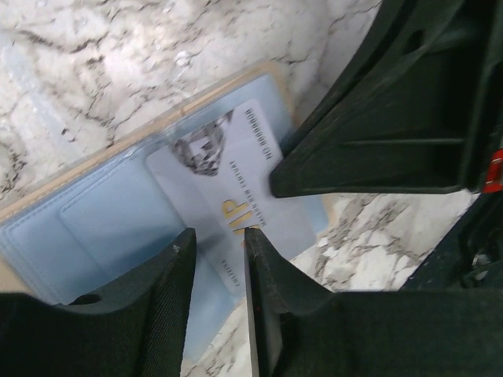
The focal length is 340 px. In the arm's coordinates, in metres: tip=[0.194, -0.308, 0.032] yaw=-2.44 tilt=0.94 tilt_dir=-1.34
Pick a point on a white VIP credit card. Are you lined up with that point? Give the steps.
White VIP credit card: pixel (211, 169)
Spot straight below the gripper: (206, 230)
Gap right in the picture ~ 0.000 m
Gap up in the picture ~ 0.028 m
Picture right, in the arm's axes = (cos(yaw), sin(yaw)) = (cos(-2.44), sin(-2.44)) = (-0.764, -0.645)
Picture up, in the arm's axes = (-sin(yaw), cos(yaw)) = (0.645, -0.764)
Move = gap right * picture right + gap up * picture up = 0.000 * (-0.764, -0.645) + 0.028 * (0.645, -0.764) = (0.018, -0.021) m
New position = tip + move = (0.194, -0.308) + (0.018, -0.021) = (0.212, -0.329) m
Distance to move = sqrt(0.018**2 + (-0.021)**2) = 0.028 m
Lined up (within 0.02 m)? 0.028 >= 0.02, so no
